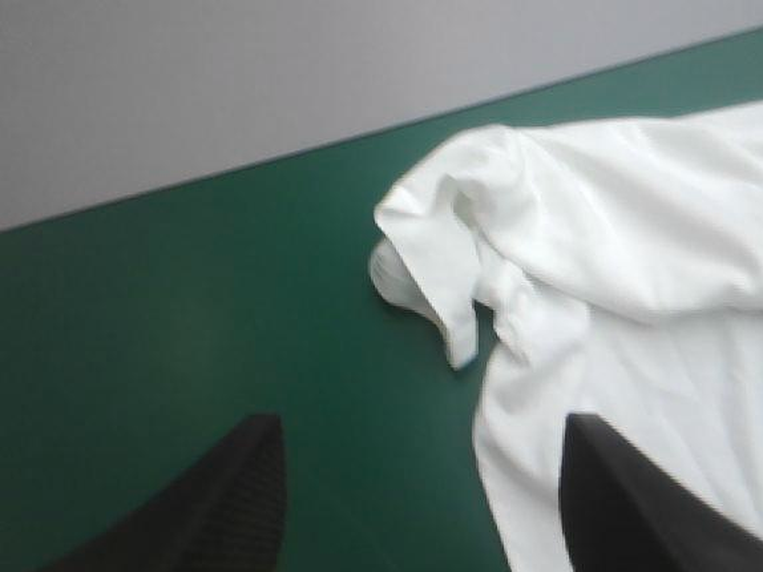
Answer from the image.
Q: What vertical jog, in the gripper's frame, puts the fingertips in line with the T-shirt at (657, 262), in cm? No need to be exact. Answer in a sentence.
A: The gripper's vertical error to the T-shirt at (657, 262), expressed in its own frame, is 4 cm down.
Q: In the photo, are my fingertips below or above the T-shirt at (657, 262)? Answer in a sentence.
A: The fingertips appear below the T-shirt at (657, 262) in the photo.
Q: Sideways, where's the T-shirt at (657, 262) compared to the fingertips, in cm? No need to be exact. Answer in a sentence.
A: To be in line with the T-shirt, the fingertips should slide 13 cm to the right.
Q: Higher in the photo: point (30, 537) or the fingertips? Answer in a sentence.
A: The fingertips are higher in the photo.
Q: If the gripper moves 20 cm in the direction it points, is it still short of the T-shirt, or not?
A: Yes.
